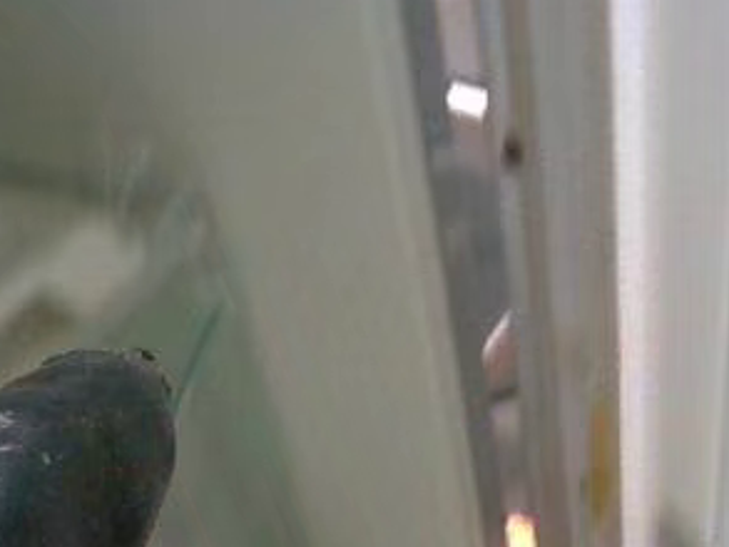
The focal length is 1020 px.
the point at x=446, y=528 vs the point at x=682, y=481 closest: point at x=682, y=481
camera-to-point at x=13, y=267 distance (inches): 11.6
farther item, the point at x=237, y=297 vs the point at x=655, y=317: point at x=237, y=297
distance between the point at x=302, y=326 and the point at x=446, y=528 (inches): 4.2
